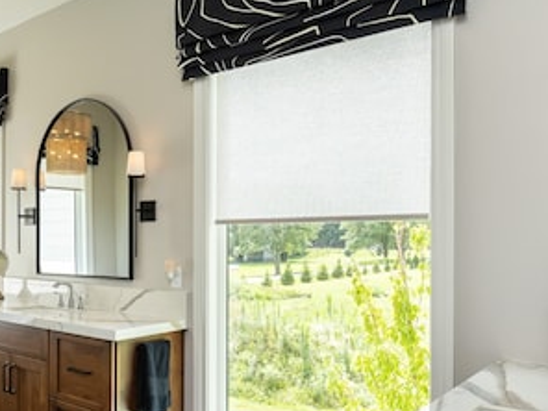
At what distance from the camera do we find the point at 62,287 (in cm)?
384

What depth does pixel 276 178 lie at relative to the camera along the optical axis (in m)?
3.01

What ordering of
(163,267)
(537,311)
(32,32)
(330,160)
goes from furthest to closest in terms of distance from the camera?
(32,32)
(163,267)
(330,160)
(537,311)

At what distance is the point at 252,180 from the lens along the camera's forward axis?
121 inches

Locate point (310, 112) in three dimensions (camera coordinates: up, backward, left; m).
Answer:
(0.43, -2.93, -0.15)

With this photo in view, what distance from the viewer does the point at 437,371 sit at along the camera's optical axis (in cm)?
252

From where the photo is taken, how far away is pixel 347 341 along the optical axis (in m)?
2.89

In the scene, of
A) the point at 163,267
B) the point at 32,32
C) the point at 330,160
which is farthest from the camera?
the point at 32,32

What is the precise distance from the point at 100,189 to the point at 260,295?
1.28 meters

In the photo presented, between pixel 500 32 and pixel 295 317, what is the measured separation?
4.96 ft

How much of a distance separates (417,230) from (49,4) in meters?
2.97

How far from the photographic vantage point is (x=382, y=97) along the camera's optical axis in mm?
2745

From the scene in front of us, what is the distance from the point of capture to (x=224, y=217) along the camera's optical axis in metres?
3.18

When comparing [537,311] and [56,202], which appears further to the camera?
[56,202]

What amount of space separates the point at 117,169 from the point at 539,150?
7.35ft

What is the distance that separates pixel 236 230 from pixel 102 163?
3.47 ft

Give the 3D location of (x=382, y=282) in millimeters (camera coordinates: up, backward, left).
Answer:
(-358, -2802, -475)

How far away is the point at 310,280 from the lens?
300cm

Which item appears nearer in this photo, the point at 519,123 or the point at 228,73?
the point at 519,123

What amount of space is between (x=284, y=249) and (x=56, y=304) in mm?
1755

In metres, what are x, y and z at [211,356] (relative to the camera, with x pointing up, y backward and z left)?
(-0.82, -3.16, 0.34)

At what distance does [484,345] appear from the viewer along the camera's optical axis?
2.44 m
